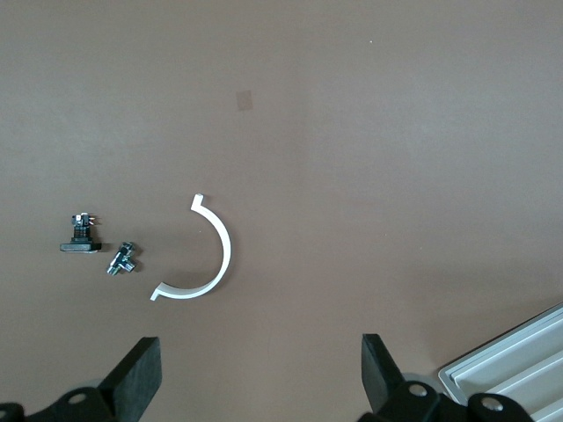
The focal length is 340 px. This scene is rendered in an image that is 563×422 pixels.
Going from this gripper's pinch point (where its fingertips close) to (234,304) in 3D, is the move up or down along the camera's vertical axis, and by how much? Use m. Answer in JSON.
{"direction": "down", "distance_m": 0.091}

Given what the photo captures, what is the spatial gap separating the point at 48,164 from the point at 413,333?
26.49 inches

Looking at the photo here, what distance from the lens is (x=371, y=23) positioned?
1.692ft

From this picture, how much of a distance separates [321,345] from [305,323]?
0.05 metres

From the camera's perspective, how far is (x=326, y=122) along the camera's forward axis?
0.54 meters

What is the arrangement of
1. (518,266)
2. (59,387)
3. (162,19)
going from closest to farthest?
(162,19), (518,266), (59,387)

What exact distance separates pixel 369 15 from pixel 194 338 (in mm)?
596

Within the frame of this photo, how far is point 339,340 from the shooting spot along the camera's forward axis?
58.6cm

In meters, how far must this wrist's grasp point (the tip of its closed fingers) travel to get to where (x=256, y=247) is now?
0.40

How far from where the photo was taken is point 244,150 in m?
0.55

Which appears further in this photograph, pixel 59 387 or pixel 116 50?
pixel 59 387

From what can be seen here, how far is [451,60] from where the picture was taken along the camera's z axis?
52.0cm

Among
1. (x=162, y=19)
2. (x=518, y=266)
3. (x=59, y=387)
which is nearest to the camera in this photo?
(x=162, y=19)

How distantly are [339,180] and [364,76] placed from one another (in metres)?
0.17

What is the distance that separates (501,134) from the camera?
534mm

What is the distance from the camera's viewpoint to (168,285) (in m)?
0.58

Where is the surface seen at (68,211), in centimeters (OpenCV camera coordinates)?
(-36.1, -0.6, 56.4)

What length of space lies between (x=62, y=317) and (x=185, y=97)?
43.7cm

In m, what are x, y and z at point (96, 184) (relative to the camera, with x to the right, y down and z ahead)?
(-0.309, -0.050, 0.557)

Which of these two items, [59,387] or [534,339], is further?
[59,387]

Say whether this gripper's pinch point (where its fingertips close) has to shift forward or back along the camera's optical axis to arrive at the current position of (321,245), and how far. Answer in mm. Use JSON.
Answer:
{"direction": "forward", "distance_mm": 399}

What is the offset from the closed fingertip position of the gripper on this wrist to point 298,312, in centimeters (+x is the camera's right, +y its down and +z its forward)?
(3.5, 10.4, 41.6)

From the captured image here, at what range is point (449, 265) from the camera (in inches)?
22.21

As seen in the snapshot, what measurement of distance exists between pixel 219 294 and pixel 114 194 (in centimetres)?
23.9

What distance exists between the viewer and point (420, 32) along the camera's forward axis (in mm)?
516

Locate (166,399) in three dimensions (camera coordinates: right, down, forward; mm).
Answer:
(-211, 333, 608)
